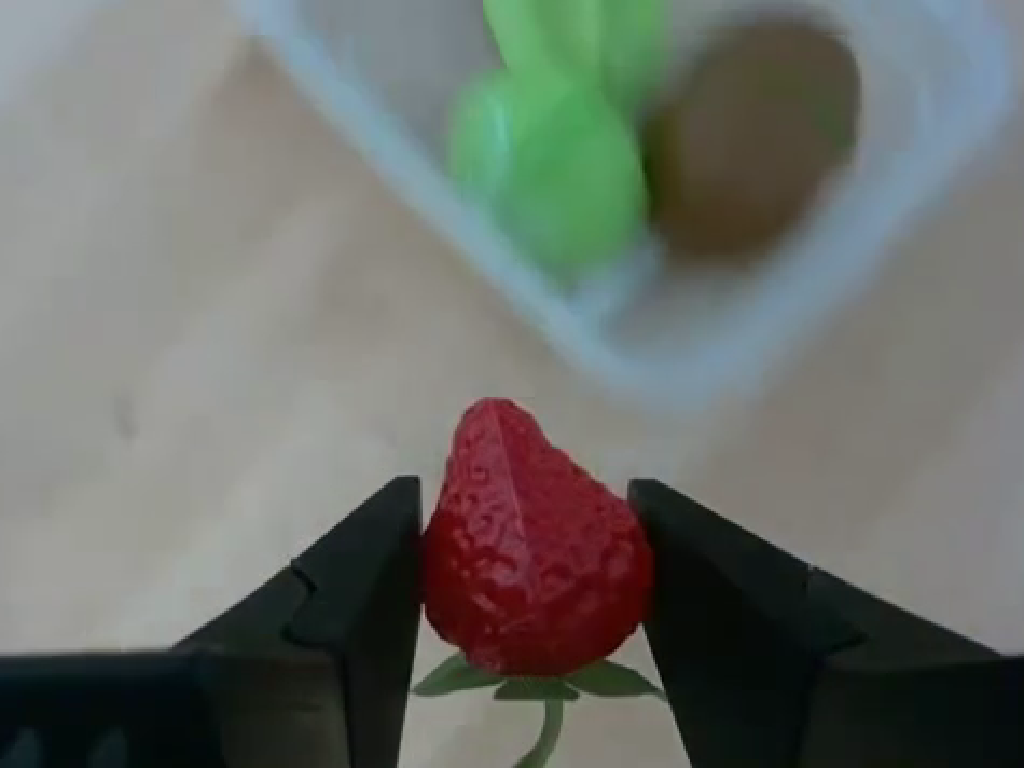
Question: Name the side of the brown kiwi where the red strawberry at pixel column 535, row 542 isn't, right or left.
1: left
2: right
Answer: 2: right

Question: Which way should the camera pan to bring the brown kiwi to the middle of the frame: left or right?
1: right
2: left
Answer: 1: right

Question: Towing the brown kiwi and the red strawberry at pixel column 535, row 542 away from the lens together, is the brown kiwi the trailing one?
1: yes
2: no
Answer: 2: no

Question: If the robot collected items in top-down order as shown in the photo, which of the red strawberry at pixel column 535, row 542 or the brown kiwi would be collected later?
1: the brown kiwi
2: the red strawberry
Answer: 2: the red strawberry

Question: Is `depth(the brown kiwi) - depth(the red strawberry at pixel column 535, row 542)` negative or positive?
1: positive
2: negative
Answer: 1: positive

